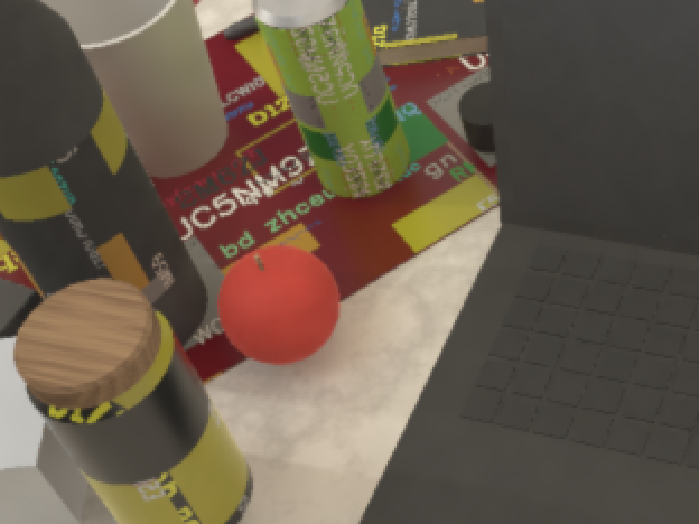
camera distance the cup at (151, 59) minus the bottle at (16, 99) = 15.1 cm
straight-line distance the block at (10, 451) to the bottle at (16, 99) = 16.8 cm
distance camera to the point at (178, 245) = 81.9 cm
the block at (10, 451) camera distance = 75.0 cm
depth of the point at (462, 354) = 77.3 cm
depth offset the point at (541, 249) relative to the point at (133, 386) = 13.7 cm
the point at (471, 345) distance from lens = 77.5 cm
the point at (585, 16) camera depth = 73.4 cm
